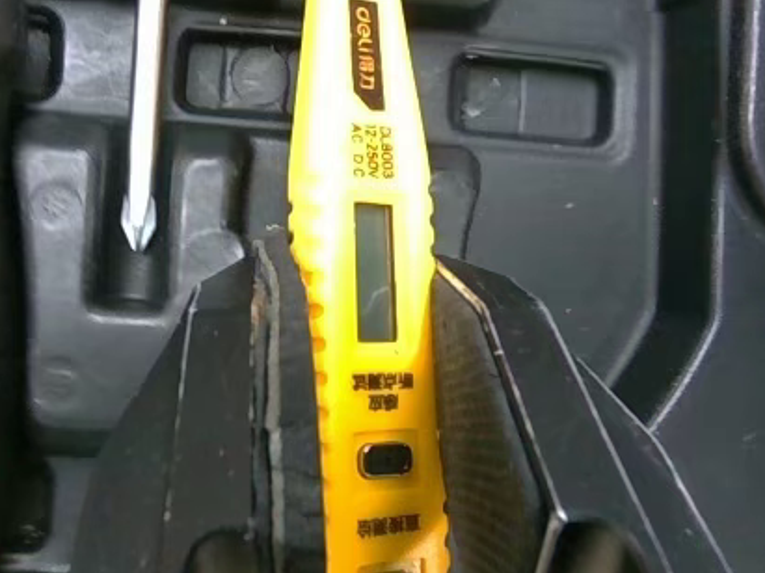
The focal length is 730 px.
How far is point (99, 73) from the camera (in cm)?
11.1
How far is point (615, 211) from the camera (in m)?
0.121
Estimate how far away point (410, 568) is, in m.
0.086
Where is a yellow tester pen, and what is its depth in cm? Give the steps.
Position in the image: (363, 231)
Endpoints: (293, 241), (432, 233)
Apparent size = sqrt((432 - 293)^2 + (241 - 233)^2) = 139 px
True size: about 1.8 cm
Depth = focal length * true size / apparent size = 730 * 1.8 / 139 = 9.5 cm
